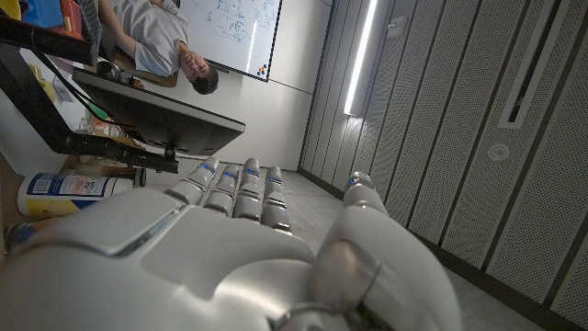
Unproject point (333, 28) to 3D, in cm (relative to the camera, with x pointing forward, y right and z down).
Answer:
(218.1, 46.1, -140.9)

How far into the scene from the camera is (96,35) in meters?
0.76

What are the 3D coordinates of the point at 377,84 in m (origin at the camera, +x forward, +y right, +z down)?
(1.626, 0.696, -0.637)

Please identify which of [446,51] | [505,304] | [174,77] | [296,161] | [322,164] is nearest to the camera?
[505,304]

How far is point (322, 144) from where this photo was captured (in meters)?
2.15

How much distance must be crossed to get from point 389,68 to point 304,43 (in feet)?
3.36

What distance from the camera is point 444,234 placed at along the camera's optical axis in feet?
3.76

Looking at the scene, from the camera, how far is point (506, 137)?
0.96 meters

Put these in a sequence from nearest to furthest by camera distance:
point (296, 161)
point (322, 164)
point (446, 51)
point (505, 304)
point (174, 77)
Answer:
point (505, 304), point (446, 51), point (174, 77), point (322, 164), point (296, 161)

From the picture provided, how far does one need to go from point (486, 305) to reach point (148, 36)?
2.15 m

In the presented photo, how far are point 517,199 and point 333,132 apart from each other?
52.82 inches

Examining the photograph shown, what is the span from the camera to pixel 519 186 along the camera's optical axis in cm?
91.0

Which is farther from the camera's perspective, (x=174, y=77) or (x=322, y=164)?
(x=322, y=164)

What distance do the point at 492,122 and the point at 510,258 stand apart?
1.936 ft

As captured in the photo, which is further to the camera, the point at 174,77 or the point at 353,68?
the point at 353,68

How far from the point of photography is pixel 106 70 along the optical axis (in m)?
0.89

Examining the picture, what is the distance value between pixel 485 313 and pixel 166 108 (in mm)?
1326

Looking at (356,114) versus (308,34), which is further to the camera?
(308,34)

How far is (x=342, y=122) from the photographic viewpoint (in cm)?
193.3

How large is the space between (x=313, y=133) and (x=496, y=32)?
1.53 metres

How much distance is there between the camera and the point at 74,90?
0.49m

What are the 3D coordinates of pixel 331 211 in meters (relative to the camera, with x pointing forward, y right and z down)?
(1.526, 0.309, 0.288)

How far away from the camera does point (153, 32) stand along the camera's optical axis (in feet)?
4.03
